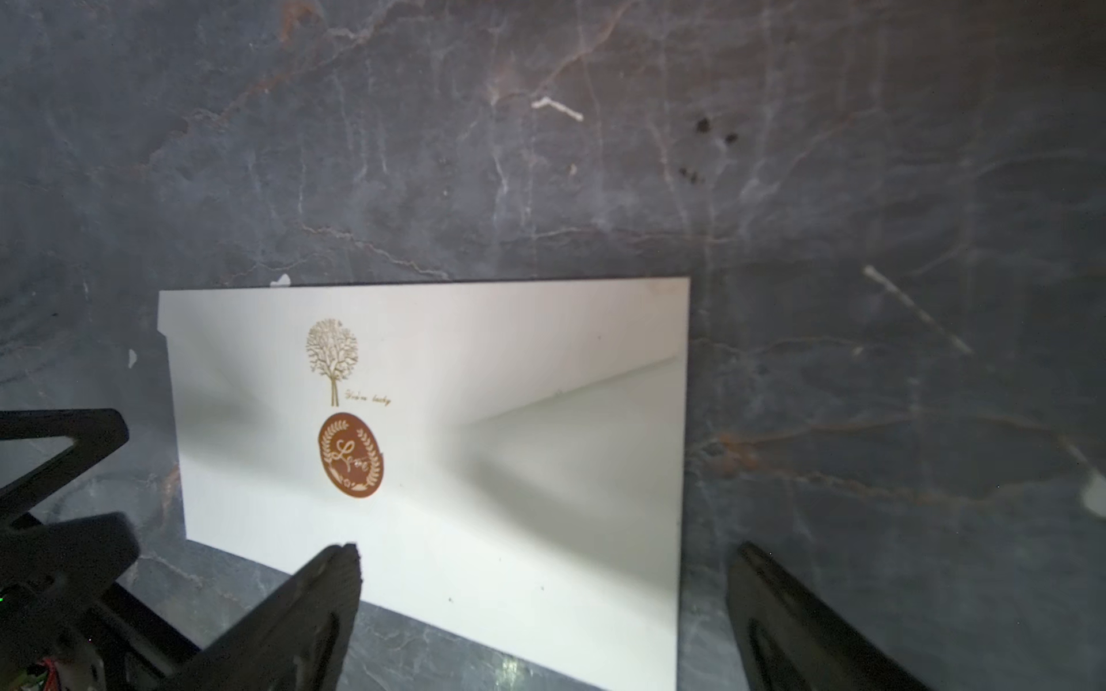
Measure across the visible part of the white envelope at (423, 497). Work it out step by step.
Physical span ~ 11.2 cm
Edges: (423, 284), (423, 621)
Span in pixels = 621 - 284 = 337 px
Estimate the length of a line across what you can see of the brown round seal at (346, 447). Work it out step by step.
Physical span ~ 3.1 cm
Edges: (331, 415), (368, 495)
Span in pixels = sqrt((368 - 331)**2 + (495 - 415)**2) = 88 px
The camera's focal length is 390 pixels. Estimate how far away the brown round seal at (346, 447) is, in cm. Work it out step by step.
Depth = focal length * physical span / span in pixels = 390 * 3.1 / 88 = 13.7 cm
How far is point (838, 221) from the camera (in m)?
0.08
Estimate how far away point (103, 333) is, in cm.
19.7
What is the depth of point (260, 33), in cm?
13.3
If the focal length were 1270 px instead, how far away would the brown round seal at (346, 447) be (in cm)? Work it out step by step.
Depth = focal length * physical span / span in pixels = 1270 * 3.1 / 88 = 44.7 cm
